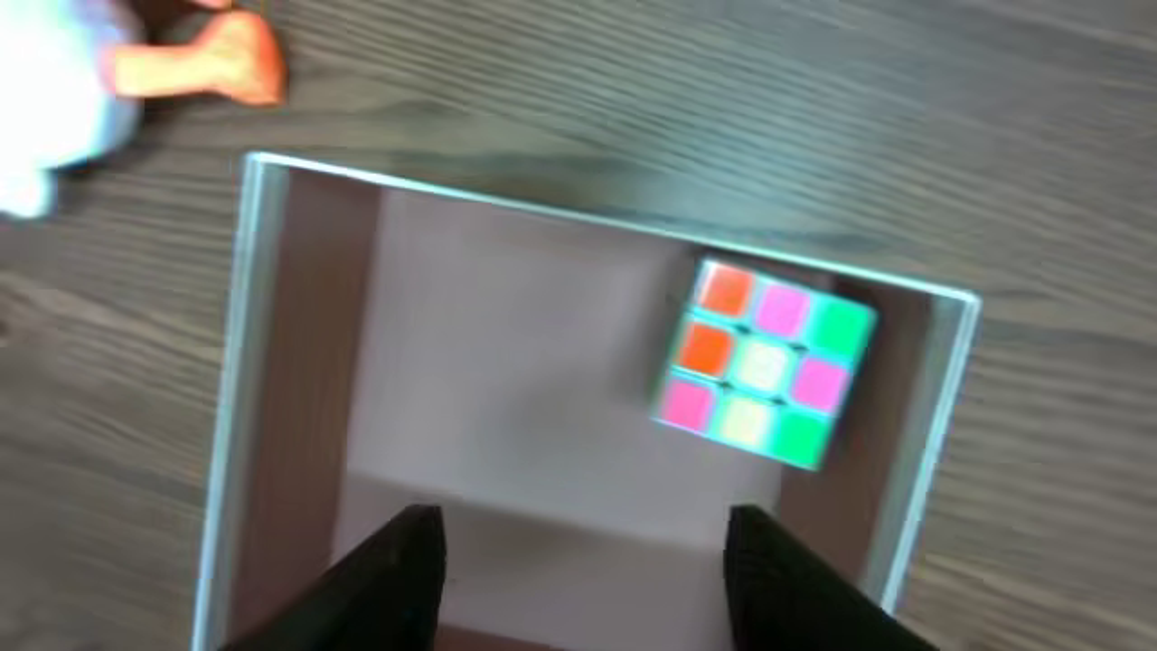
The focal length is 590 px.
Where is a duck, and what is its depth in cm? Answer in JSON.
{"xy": [82, 71], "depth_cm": 19.3}
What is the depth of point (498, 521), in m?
0.258
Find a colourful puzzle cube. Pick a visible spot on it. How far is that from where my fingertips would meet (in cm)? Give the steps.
Where the fingertips would meet: at (572, 538), depth: about 9.5 cm
Colourful puzzle cube: at (772, 337), depth: about 18.7 cm
Forward = object depth - fingertip depth = 18.7 - 9.5 = 9.2 cm
Right of the fingertips: about 6.4 cm
Down from the fingertips: about -3.0 cm
Straight-line distance = sqrt(forward^2 + right^2 + down^2) = sqrt(9.2^2 + 6.4^2 + (-3.0)^2) = 11.6 cm
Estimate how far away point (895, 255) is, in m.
0.237
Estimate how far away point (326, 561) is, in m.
0.258
